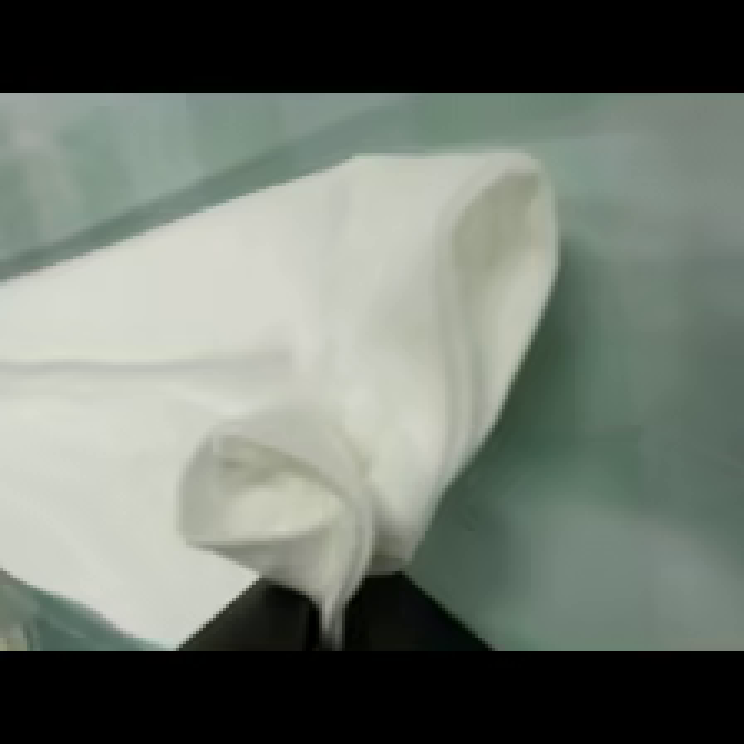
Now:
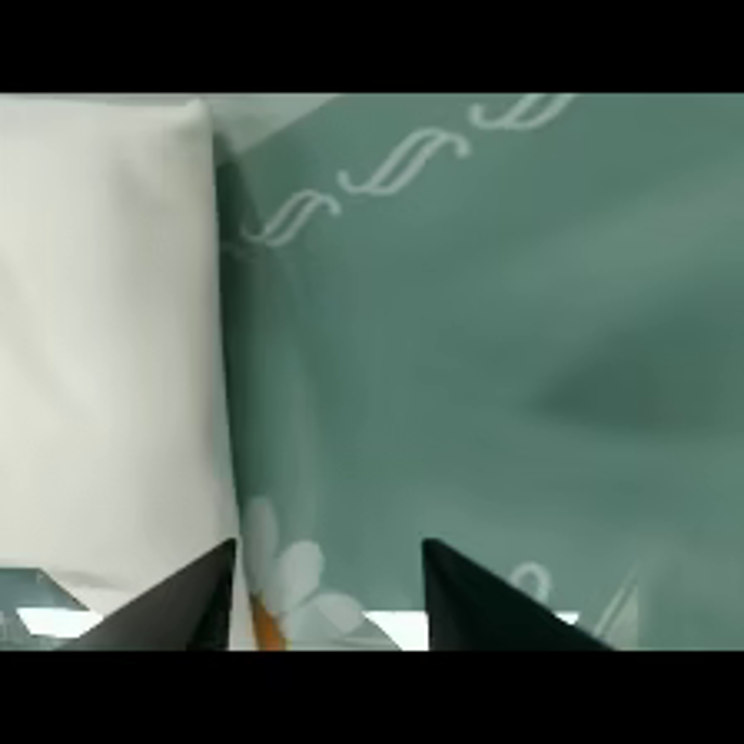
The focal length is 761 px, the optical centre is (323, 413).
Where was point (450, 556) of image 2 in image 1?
on the gripper
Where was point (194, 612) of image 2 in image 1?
on the gripper
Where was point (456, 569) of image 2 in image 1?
on the gripper
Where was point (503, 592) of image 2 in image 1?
on the gripper
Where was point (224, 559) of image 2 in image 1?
on the gripper
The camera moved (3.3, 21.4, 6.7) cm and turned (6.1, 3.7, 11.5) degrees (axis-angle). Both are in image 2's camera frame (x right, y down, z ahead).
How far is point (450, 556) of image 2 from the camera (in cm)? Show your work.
Match in image 1: it moves with the camera, so can't triangulate
Estimated depth: about 18.1 cm
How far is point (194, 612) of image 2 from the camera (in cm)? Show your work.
Match in image 1: it moves with the camera, so can't triangulate
Estimated depth: about 15.0 cm
